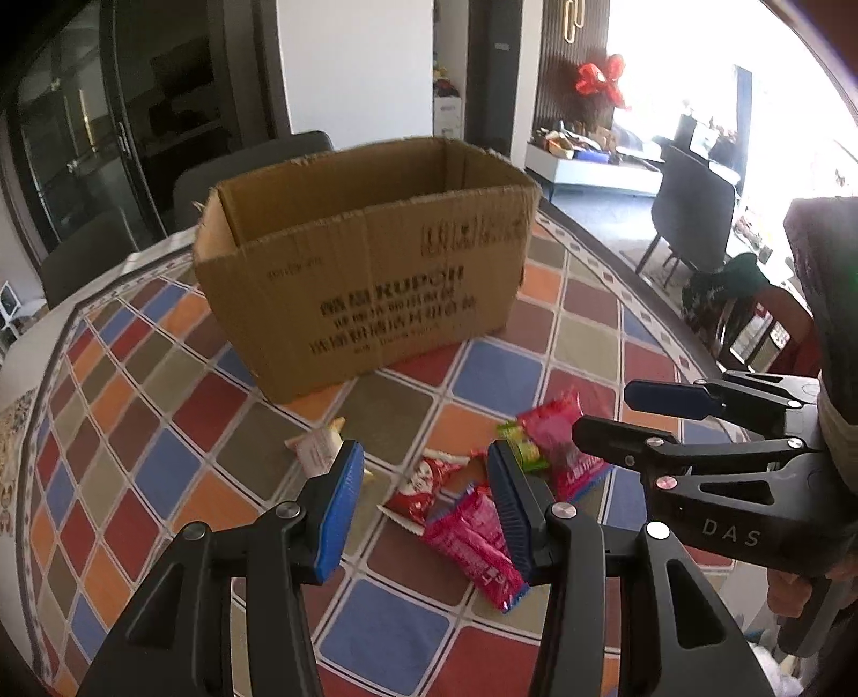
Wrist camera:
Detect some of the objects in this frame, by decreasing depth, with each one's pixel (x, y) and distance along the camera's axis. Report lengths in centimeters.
1. white cabinet: [629, 178], 205.8 cm
2. gray chair: [193, 186], 48.3 cm
3. red candy wrapper: [548, 424], 22.0 cm
4. green snack packet: [528, 455], 21.9 cm
5. beige snack packet: [316, 451], 20.9 cm
6. red candy wrapper: [412, 501], 19.7 cm
7. red candy wrapper: [471, 535], 18.4 cm
8. brown cardboard box: [325, 269], 18.0 cm

